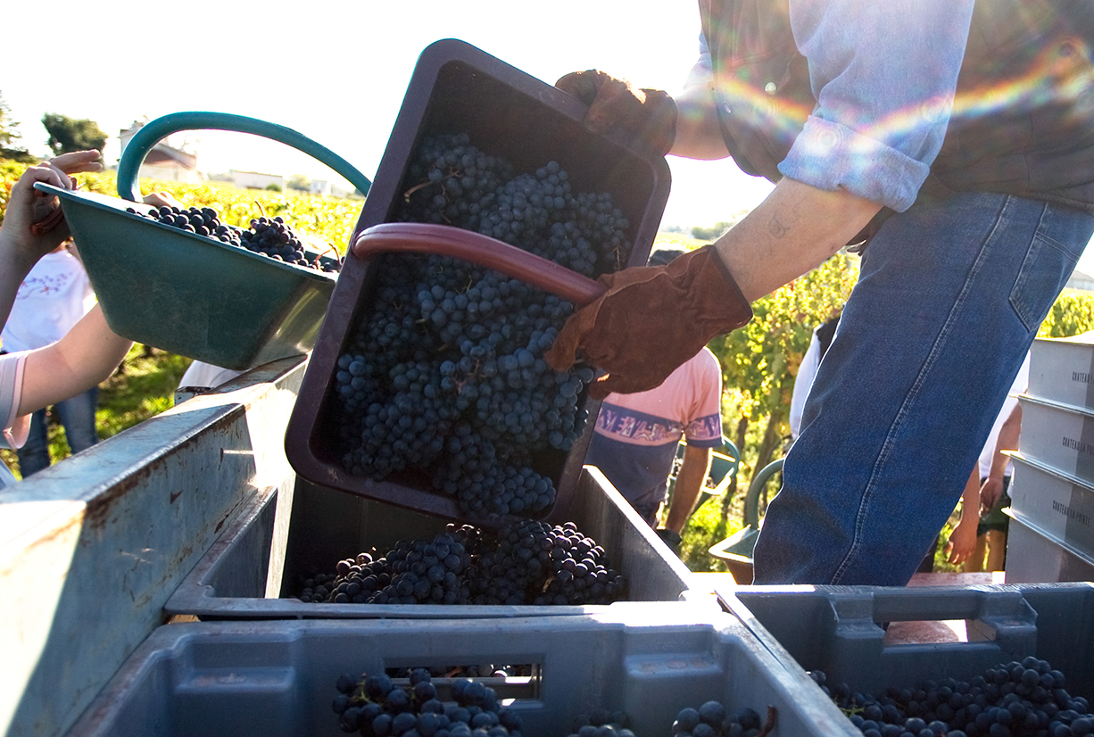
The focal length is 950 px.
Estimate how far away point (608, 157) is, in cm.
83.0
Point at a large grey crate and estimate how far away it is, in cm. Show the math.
Position in the image: (543, 702)
Edge pixels: (106, 686), (795, 669)
Size in pixels = sqrt((795 - 106)^2 + (686 - 669)^2) = 689 px
Actual size ≈ 40.3 cm
Depth = focal length * actual size / size in pixels = 950 * 40.3 / 689 = 55.6 cm
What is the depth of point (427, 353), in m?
0.755
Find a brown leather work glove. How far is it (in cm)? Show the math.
Position in the image: (651, 320)
Edge pixels: (555, 368), (734, 281)
Size in pixels = sqrt((734 - 555)^2 + (368 - 281)^2) = 199 px
Actual size ≈ 14.9 cm
Depth = focal length * actual size / size in pixels = 950 * 14.9 / 199 = 71.1 cm
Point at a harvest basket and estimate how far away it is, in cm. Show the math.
Position in the image: (197, 267)
Edge pixels: (37, 185), (315, 339)
Size in pixels = sqrt((315 - 37)^2 + (339 - 185)^2) = 318 px
Actual size ≈ 28.8 cm
Depth = focal length * actual size / size in pixels = 950 * 28.8 / 318 = 86.0 cm
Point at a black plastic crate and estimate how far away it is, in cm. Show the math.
Position in the image: (526, 144)
Edge pixels: (354, 492), (542, 82)
Size in pixels = sqrt((542 - 354)^2 + (492 - 82)^2) = 451 px
Actual size ≈ 37.2 cm
Depth = focal length * actual size / size in pixels = 950 * 37.2 / 451 = 78.4 cm
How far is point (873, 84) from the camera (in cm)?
65.4
